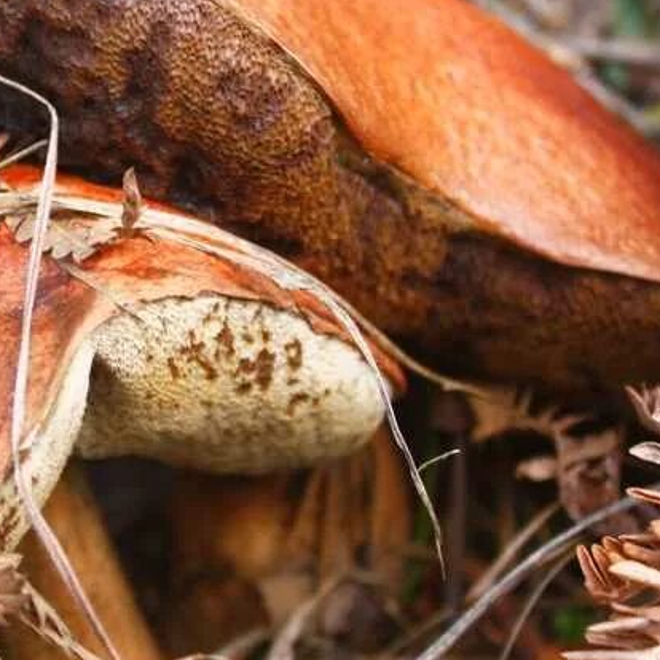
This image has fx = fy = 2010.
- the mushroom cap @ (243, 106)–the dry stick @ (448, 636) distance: 6.9 cm
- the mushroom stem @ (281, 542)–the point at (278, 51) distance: 8.9 cm
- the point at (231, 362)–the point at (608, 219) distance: 5.4 cm
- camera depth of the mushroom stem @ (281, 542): 29.1 cm
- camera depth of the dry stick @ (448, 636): 24.3 cm
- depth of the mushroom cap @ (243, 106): 23.0 cm
